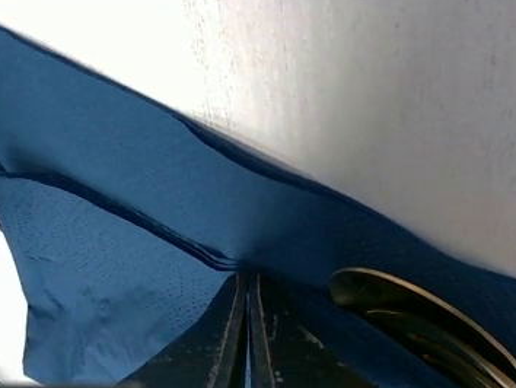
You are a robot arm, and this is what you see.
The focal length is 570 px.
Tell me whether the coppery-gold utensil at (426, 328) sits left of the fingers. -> No.
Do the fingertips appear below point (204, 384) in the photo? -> No.
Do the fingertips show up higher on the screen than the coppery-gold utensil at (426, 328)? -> Yes.
